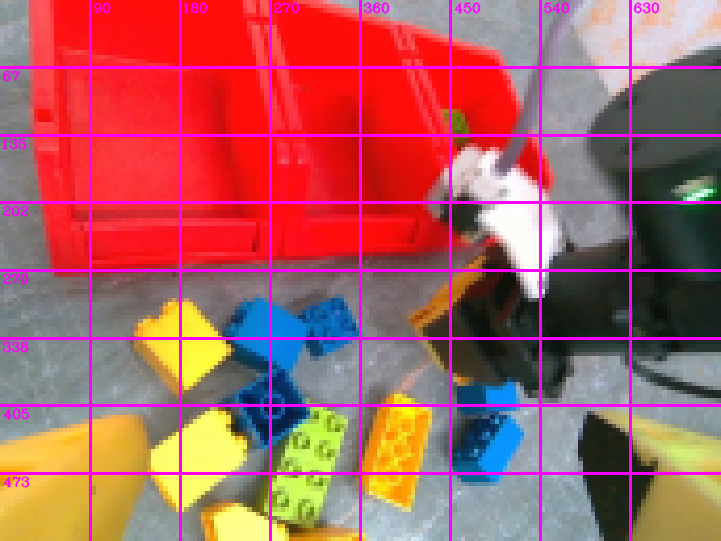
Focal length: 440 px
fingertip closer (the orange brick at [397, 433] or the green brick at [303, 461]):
the green brick
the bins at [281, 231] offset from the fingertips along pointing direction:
18.4 centimetres
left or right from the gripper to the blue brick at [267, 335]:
left
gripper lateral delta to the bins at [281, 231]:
4.9 centimetres to the left
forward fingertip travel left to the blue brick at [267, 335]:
14.5 centimetres
